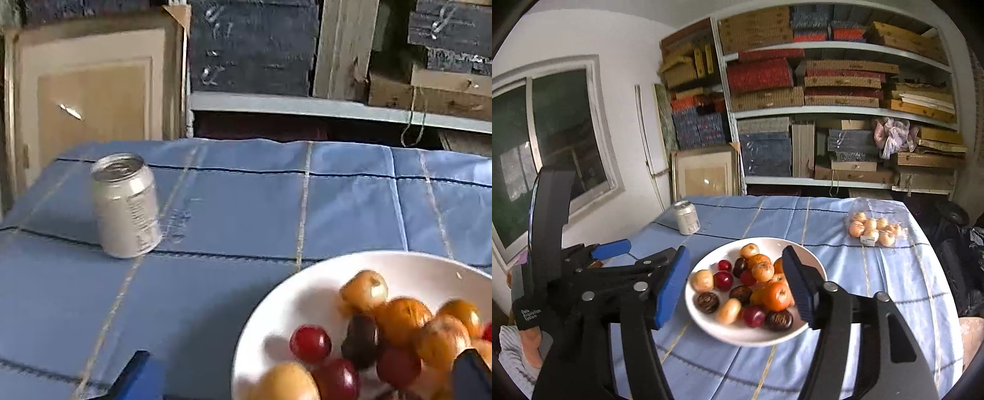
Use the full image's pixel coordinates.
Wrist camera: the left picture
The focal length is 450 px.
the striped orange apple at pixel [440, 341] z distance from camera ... 10 inches.
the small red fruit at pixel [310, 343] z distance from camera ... 12 inches.
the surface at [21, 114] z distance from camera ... 53 inches.
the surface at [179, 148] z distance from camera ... 25 inches.
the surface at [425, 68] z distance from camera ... 47 inches.
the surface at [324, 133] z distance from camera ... 55 inches.
